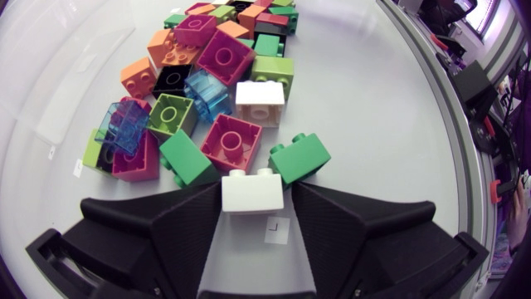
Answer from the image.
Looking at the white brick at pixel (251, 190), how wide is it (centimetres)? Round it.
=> 2 centimetres or so.
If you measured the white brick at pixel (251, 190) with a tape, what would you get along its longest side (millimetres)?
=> Best guess, 32 millimetres.
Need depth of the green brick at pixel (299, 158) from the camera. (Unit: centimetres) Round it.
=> It's about 10 centimetres away.
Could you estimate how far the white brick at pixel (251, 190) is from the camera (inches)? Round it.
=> It's about 4 inches away.
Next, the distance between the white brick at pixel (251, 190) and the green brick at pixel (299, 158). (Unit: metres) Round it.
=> About 0.03 metres.
